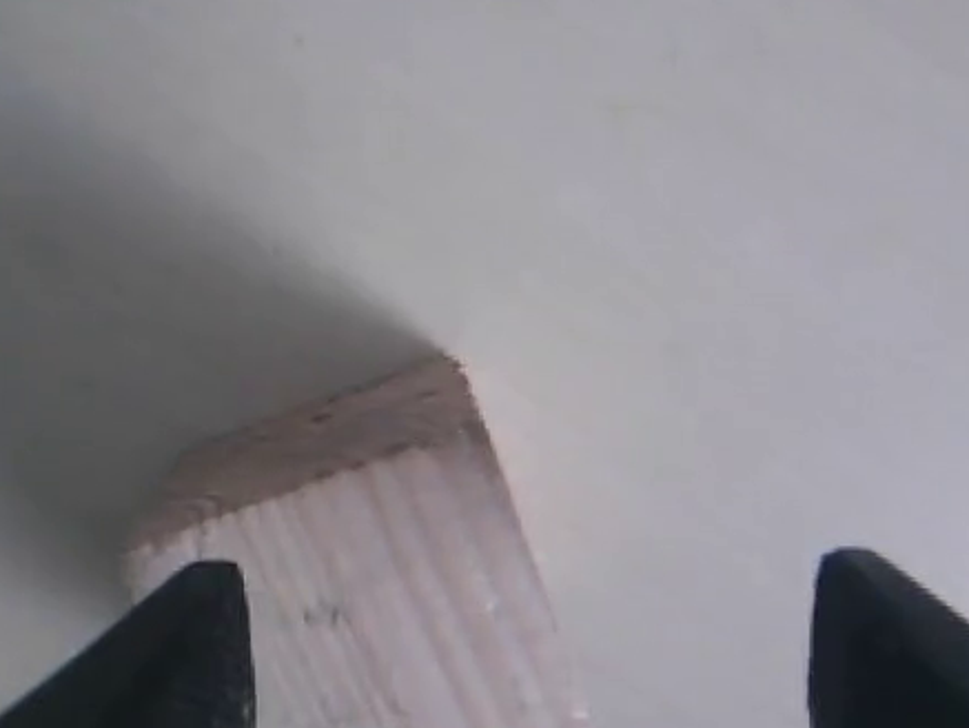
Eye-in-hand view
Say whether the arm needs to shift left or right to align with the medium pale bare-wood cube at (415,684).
Left.
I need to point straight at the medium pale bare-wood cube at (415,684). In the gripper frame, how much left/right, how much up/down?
Left: 1.5 cm / down: 2.3 cm.
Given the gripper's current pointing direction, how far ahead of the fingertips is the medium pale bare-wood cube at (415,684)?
Around 2.2 cm.
